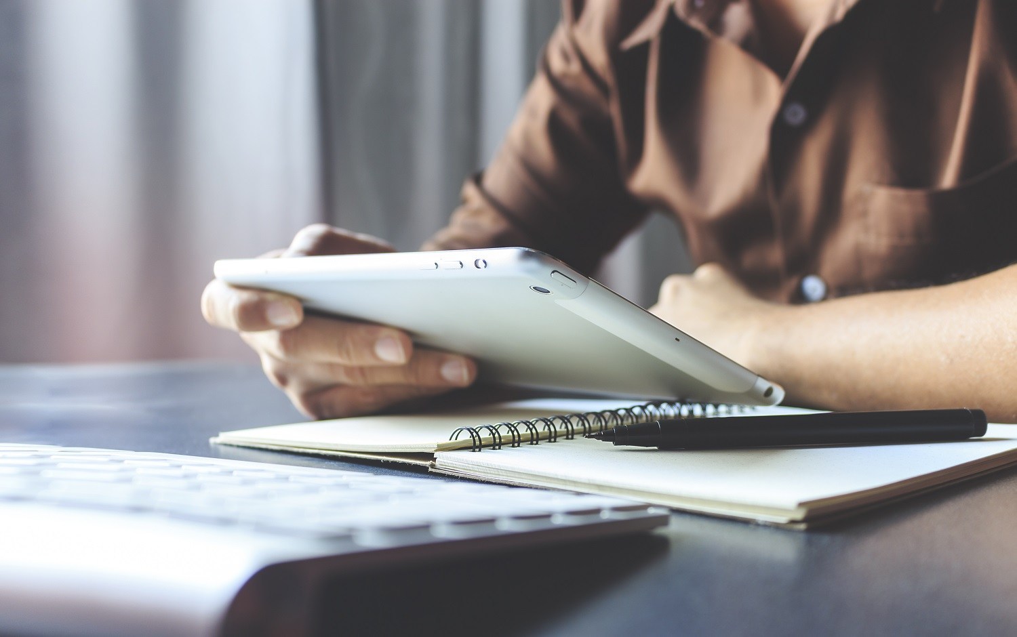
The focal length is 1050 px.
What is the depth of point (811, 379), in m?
0.47
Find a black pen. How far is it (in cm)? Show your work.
Position in the image: (799, 427)
Opposite edges: (589, 437), (986, 421)
Span in pixels = sqrt((986 - 589)^2 + (437 - 421)^2) = 397 px
Real span: about 12.8 cm
Depth = focal length * real span / span in pixels = 1050 * 12.8 / 397 = 33.9 cm
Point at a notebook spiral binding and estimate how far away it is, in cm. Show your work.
Position in the image: (585, 423)
Opposite edges: (449, 439), (750, 408)
Span in pixels = sqrt((750 - 449)^2 + (439 - 408)^2) = 303 px
Real span: about 10.7 cm
Depth = focal length * real span / span in pixels = 1050 * 10.7 / 303 = 37.1 cm
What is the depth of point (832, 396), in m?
0.46
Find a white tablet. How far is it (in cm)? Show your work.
Position in the image: (512, 321)
Opposite edges: (215, 264), (781, 390)
Span in pixels = sqrt((781 - 215)^2 + (390 - 264)^2) = 580 px
Real span: about 20.5 cm
Depth = focal length * real span / span in pixels = 1050 * 20.5 / 580 = 37.1 cm
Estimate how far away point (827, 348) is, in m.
0.47
